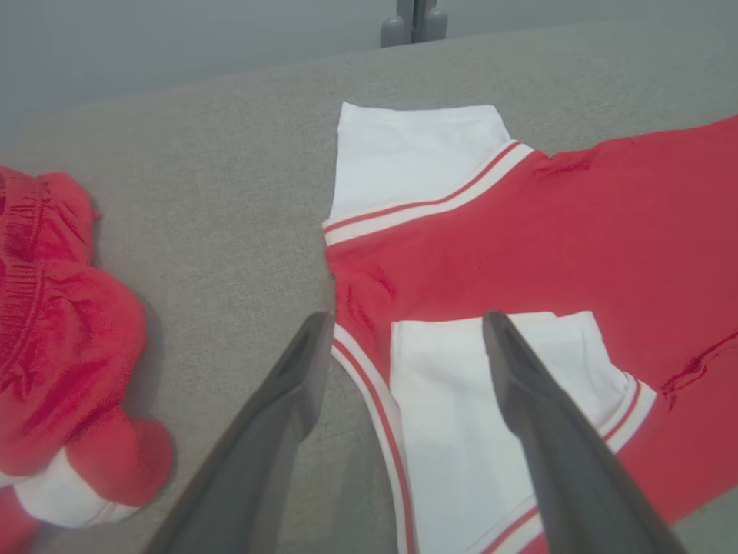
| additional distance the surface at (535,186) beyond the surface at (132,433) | 80mm |
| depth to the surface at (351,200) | 246mm |
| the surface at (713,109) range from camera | 302mm |
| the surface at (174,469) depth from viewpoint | 180mm |
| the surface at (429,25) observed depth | 572mm |
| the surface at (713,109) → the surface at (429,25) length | 417mm |
